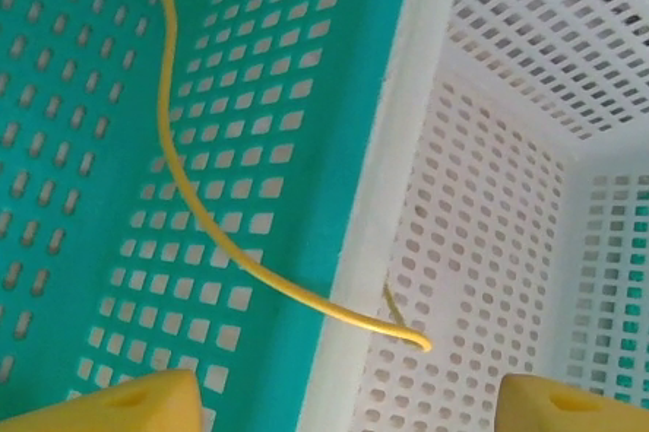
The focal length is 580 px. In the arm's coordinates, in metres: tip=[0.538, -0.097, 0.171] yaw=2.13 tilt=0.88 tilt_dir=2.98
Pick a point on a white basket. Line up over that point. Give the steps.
White basket: at (500, 275)
Spot straight below the gripper: (136, 347)
Offset right in the image ≈ 0.218 m
Offset up in the image ≈ 0.026 m
Image right, in the arm's axes = (cos(yaw), sin(yaw)) = (cos(2.13), sin(2.13)) = (-0.531, 0.848)
Image up, in the arm's axes = (-sin(yaw), cos(yaw)) = (-0.848, -0.531)
Move = offset right * image right + offset up * image up = 0.218 * (-0.531, 0.848) + 0.026 * (-0.848, -0.531) = (-0.138, 0.171) m
Target = tip + move = (0.538, -0.097) + (-0.138, 0.171) = (0.400, 0.074) m
Length of the move = sqrt((-0.138)^2 + 0.171^2) = 0.220 m
Lined up before moving (within 0.02 m)? 0.220 >= 0.02, so no
